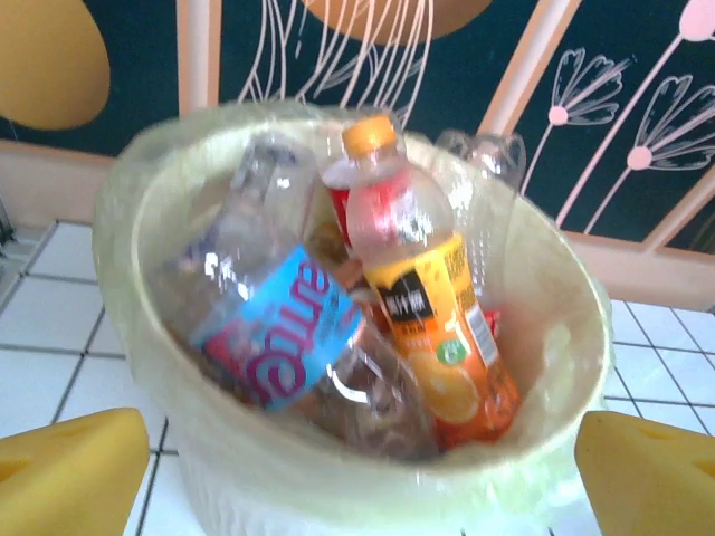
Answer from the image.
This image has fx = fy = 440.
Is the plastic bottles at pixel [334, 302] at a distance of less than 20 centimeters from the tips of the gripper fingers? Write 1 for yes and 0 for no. 1
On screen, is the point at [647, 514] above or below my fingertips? Below
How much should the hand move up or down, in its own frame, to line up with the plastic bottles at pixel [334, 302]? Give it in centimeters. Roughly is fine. Down by 3 centimeters
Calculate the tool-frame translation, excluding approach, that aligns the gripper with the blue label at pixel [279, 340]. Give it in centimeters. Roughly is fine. Left by 3 centimeters and down by 4 centimeters
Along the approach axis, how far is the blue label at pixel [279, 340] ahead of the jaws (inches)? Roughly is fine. 4 inches
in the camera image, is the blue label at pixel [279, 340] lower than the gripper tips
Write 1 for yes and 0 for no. 0
